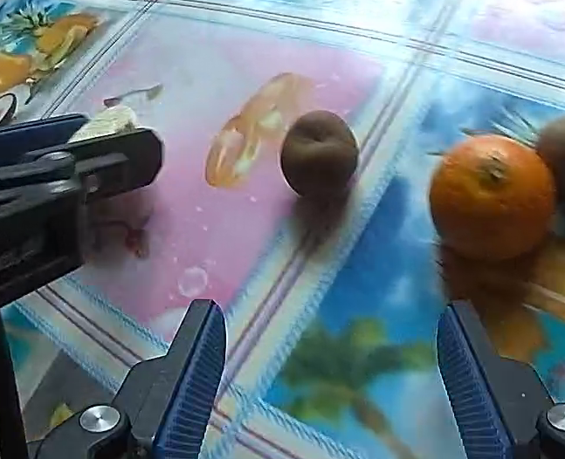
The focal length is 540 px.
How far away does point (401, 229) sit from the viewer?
6.05 inches

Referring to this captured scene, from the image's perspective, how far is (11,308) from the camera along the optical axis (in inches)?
7.04

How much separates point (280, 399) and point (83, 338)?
69 millimetres

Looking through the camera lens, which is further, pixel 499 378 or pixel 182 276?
pixel 182 276

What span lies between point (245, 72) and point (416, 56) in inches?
2.63

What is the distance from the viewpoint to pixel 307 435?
13.1cm

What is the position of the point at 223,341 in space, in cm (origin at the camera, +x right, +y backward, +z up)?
(-1.4, -12.2, -2.6)

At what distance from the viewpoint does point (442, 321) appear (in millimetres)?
116

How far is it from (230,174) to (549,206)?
4.06 inches

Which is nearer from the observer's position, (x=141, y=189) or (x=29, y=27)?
(x=141, y=189)

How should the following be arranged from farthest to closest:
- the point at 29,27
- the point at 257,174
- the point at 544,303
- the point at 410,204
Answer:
the point at 29,27 → the point at 257,174 → the point at 410,204 → the point at 544,303

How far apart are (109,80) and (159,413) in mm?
184

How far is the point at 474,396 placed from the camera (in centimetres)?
8.9

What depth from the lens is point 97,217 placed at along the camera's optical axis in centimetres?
18.8

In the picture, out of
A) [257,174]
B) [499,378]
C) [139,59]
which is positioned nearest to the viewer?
[499,378]

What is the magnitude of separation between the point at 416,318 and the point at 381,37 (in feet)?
0.368

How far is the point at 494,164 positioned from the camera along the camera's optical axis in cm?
12.4

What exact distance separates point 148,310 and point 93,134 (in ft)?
0.207

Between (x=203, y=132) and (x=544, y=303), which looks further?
(x=203, y=132)

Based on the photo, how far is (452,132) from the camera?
16.5cm

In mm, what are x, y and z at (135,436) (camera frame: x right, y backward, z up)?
(-23, -79, -33)

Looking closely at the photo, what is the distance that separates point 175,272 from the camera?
0.549 feet

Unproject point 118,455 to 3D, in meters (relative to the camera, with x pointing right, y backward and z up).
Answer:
(-0.026, -0.077, -0.036)
